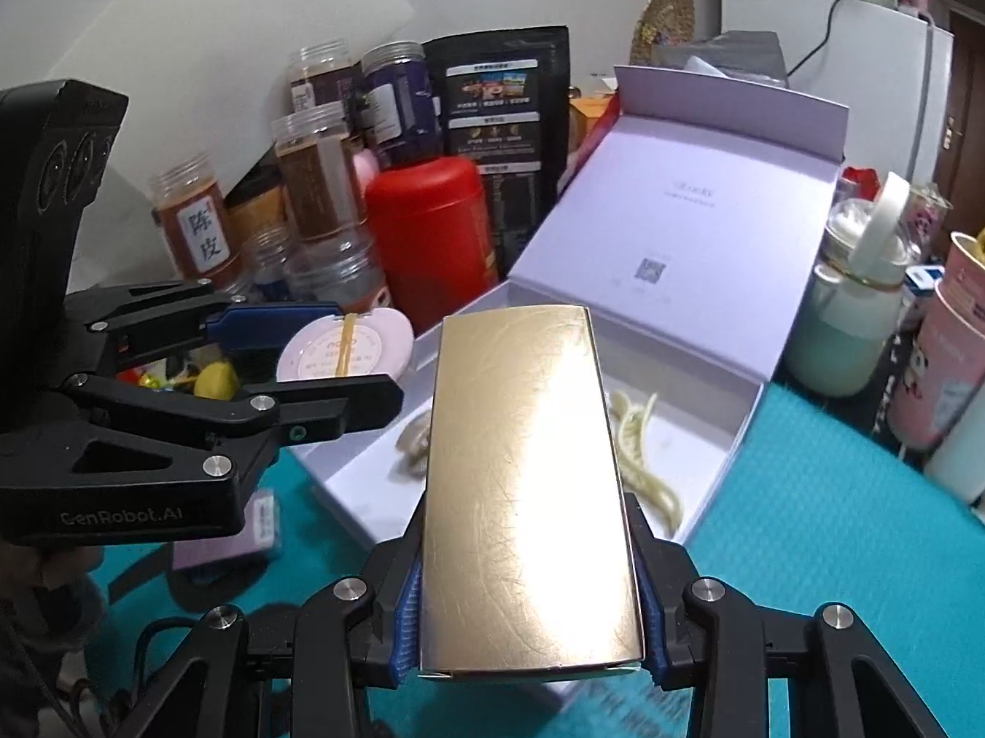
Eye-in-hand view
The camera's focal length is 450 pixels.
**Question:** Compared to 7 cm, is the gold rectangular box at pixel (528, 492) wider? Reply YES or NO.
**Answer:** NO

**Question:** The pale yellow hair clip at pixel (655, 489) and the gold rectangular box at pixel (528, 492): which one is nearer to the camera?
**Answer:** the gold rectangular box

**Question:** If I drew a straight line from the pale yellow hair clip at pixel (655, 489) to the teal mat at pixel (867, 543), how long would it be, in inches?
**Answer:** approximately 6.2 in

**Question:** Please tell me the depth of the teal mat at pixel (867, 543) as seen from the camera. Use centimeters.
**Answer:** approximately 22.1 cm

